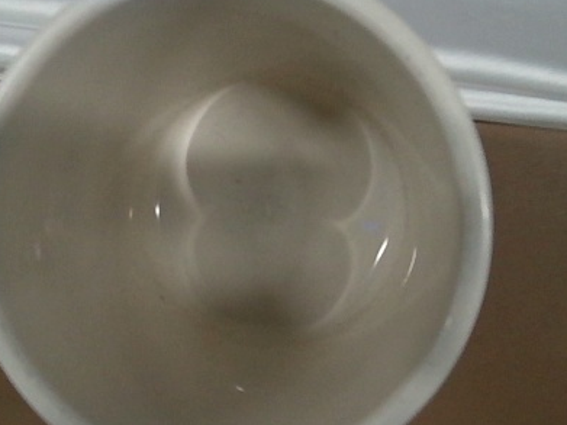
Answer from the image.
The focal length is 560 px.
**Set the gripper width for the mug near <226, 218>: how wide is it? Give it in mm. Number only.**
96

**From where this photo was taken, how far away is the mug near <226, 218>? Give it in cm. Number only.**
18.4

